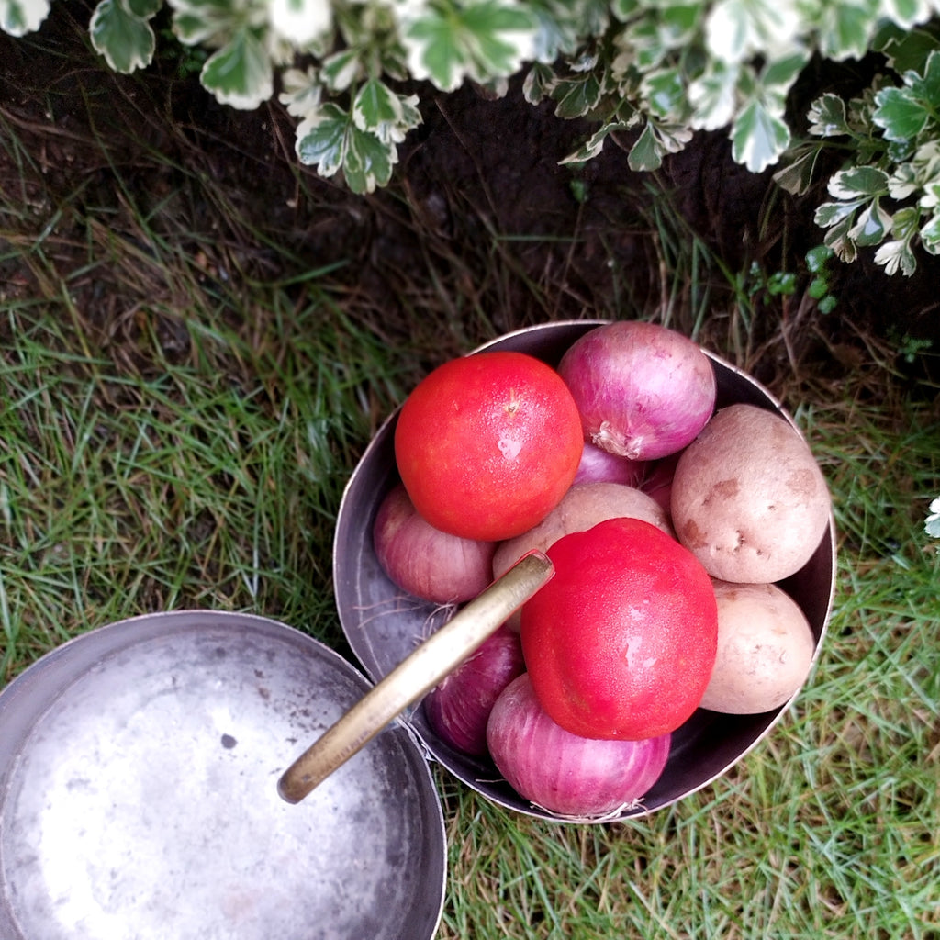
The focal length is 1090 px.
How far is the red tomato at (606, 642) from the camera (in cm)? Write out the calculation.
Opposite edges: (619, 518), (619, 740)
Real size ≈ 7.7 cm
Apparent size = 740 − 518 = 222 px
Distance from the camera = focal length × real size / apparent size = 1090 × 7.7 / 222 = 37.8 cm
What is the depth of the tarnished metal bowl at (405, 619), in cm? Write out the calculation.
Opposite edges: (331, 569), (837, 569)
Real size ≈ 21.0 cm
Apparent size = 837 − 331 = 506 px
Distance from the camera = focal length × real size / apparent size = 1090 × 21.0 / 506 = 45.2 cm
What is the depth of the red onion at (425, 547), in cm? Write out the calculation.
Opposite edges: (376, 517), (487, 587)
Real size ≈ 5.3 cm
Apparent size = √((487 − 376)² + (587 − 517)²) = 131 px
Distance from the camera = focal length × real size / apparent size = 1090 × 5.3 / 131 = 44.1 cm
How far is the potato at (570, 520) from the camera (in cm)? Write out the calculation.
Opposite edges: (493, 556), (664, 511)
Real size ≈ 6.9 cm
Apparent size = √((664 − 493)² + (556 − 511)²) = 177 px
Distance from the camera = focal length × real size / apparent size = 1090 × 6.9 / 177 = 42.5 cm
